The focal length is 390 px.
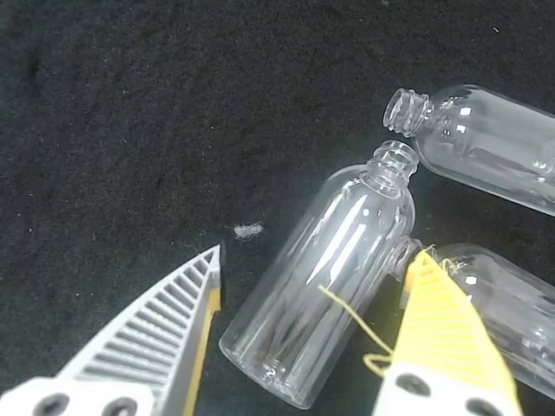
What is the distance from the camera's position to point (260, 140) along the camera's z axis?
7.53 inches

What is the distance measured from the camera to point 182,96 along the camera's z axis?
19.1 centimetres

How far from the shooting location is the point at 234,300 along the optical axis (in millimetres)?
175

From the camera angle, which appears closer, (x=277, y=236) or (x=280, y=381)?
(x=280, y=381)

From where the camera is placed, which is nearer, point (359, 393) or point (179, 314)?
point (179, 314)

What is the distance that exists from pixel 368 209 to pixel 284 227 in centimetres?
4.7

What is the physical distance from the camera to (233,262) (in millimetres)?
178

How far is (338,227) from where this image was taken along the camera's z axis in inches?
5.86

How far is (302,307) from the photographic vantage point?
0.467ft

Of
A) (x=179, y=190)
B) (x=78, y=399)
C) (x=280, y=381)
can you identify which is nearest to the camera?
(x=78, y=399)

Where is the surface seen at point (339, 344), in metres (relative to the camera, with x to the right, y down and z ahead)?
(0.026, 0.052, 0.144)

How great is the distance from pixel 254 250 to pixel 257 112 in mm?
68

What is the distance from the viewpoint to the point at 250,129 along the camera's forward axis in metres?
0.19

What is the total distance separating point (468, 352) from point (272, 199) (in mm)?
111

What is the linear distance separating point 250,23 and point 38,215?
0.14m

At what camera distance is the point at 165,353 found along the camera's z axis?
0.09m

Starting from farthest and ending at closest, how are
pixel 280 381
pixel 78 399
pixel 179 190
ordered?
pixel 179 190
pixel 280 381
pixel 78 399

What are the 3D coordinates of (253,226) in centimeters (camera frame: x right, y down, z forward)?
(-0.6, 1.1, 18.2)

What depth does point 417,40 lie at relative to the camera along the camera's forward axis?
214 mm

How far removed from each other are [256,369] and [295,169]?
3.64 inches

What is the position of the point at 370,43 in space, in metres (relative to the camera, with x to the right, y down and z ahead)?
(0.055, -0.084, 0.210)

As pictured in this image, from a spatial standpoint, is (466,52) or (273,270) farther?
(466,52)

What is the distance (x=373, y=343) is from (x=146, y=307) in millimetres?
115
